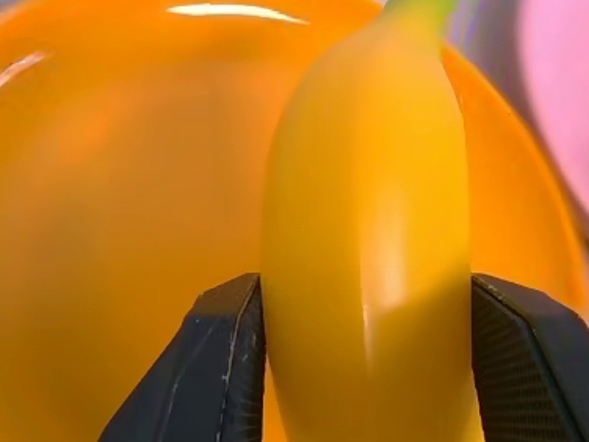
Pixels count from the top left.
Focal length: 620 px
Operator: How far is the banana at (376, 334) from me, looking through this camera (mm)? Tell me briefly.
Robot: Depth: 87 millimetres.
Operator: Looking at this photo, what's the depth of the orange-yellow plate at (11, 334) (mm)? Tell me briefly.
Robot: It's roughly 158 millimetres from the lens.
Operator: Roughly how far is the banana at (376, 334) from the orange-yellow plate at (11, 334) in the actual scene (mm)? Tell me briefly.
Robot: ~111 millimetres
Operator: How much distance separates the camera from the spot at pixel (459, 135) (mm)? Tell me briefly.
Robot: About 106 millimetres from the camera.
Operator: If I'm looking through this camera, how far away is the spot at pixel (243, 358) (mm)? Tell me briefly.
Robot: Roughly 80 millimetres.
